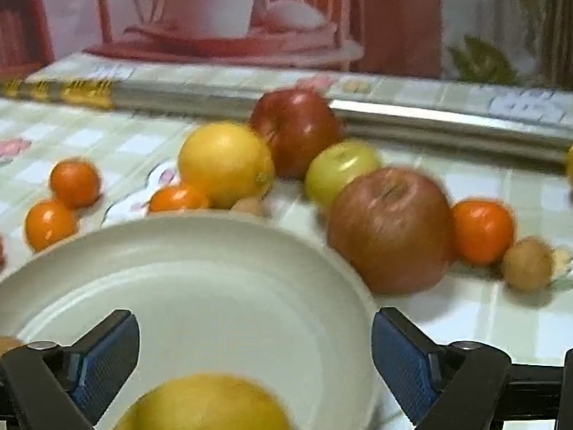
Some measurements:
Measure the width of the lemon @ (226, 159) from the image. Answer in cm.
5.9 centimetres.
the depth at the dark apple @ (391, 226) (cm)?
24.2 centimetres.
How wide does the dark apple @ (391, 226) measure (cm)?
6.4 centimetres.
In three-dimensional space, how far apart are the lemon @ (226, 159) and the dark apple @ (391, 226) (cm)?
12.0 centimetres.
